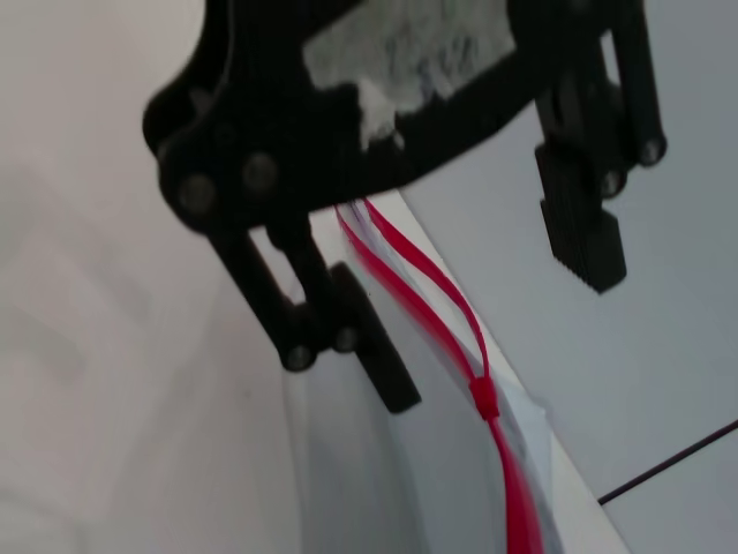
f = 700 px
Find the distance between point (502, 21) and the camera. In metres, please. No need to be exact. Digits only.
0.07

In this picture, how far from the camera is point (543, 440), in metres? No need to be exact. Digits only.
0.46

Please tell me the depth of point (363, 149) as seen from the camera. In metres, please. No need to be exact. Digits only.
0.07

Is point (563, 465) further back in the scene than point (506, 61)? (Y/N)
Y

